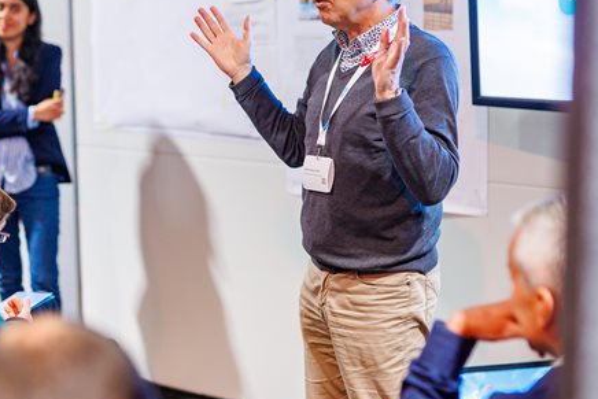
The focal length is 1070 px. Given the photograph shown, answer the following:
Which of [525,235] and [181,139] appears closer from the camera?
[525,235]

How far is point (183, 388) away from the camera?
4032mm

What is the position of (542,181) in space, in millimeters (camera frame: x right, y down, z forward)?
(661, -49, 2945)

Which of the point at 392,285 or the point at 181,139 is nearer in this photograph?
the point at 392,285

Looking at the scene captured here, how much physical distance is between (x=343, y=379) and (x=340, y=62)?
29.3 inches

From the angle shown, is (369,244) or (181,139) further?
(181,139)

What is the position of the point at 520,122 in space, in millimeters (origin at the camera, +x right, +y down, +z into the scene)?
(606, -211, 2959)

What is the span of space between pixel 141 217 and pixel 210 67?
69cm

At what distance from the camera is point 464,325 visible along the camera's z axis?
133 centimetres

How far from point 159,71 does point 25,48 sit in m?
0.48

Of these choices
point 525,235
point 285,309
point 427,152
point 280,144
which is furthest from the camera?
point 285,309

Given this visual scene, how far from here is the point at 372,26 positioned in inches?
94.9

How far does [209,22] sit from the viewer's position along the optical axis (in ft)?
8.64

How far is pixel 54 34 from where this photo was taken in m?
4.12

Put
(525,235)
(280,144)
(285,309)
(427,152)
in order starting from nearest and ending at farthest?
(525,235)
(427,152)
(280,144)
(285,309)

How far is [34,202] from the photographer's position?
3811 mm

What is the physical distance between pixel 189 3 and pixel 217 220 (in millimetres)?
763

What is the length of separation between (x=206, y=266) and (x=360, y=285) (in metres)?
1.51

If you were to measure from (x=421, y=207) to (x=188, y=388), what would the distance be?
185cm

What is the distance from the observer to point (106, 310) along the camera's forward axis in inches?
167

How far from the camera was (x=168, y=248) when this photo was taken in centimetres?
398

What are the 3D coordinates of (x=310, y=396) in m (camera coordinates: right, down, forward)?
(0.03, 0.49, 2.68)

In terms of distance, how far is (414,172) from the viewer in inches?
87.7
